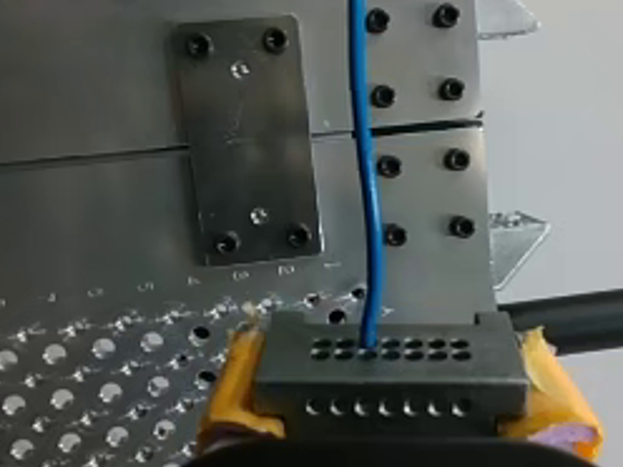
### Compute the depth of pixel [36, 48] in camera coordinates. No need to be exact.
About 31 cm.

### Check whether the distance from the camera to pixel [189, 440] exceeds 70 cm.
No.

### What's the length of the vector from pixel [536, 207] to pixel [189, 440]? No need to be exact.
About 20 cm.

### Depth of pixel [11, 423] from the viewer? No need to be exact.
About 33 cm.

